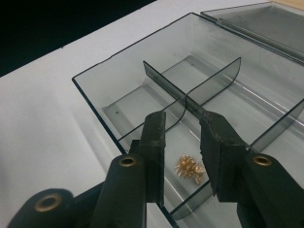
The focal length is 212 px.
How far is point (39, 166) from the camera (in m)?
0.17
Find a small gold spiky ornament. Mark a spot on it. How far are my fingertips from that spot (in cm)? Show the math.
Where the fingertips would meet: at (181, 128), depth ~ 11.2 cm
Small gold spiky ornament: at (190, 170), depth ~ 14.3 cm
Forward = object depth - fingertip depth = 14.3 - 11.2 = 3.1 cm
Right of the fingertips ~ 0.9 cm
Down from the fingertips ~ 3.0 cm
Distance = sqrt(forward**2 + right**2 + down**2) = sqrt(3.1**2 + 0.9**2 + 3.0**2) = 4.4 cm
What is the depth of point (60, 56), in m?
0.27
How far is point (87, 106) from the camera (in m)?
0.21
